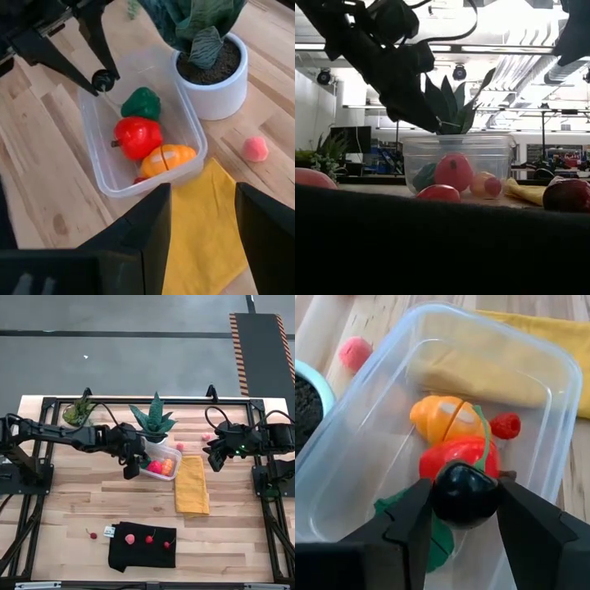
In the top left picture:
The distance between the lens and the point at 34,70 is 0.52 m.
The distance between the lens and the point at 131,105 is 0.36 m.
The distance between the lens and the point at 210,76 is 0.31 m.
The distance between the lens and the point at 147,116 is 0.36 m.
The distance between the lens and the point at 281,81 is 0.35 m.
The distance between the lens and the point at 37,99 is 0.49 m.
